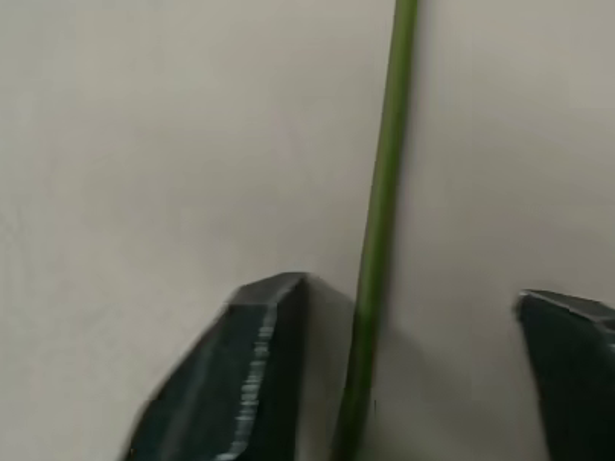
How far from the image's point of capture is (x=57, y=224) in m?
0.117

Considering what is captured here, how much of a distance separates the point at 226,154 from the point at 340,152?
0.021 meters

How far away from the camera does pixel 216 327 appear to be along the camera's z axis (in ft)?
0.247

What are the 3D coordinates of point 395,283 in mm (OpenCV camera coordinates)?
(15, 9, 102)

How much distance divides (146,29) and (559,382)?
102mm

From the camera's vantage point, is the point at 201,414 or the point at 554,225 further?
the point at 554,225

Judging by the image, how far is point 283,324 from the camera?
8.1 cm

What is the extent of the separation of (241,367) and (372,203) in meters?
0.048

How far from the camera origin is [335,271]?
4.08 inches

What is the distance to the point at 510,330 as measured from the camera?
0.098 m

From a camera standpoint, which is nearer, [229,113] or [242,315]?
[242,315]

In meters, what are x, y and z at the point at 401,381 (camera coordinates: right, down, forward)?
(0.015, 0.025, 0.097)

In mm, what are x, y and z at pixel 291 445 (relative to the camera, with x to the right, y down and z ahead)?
(-2, 30, 81)

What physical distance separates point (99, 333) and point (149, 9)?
0.215 feet

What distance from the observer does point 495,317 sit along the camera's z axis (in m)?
0.098

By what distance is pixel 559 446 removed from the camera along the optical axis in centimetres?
7.9

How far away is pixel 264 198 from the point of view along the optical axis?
11.0 cm

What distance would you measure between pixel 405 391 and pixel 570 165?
51 mm

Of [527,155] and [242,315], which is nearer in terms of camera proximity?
[242,315]

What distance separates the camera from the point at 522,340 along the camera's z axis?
0.096 metres

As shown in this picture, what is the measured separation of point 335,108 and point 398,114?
0.038ft
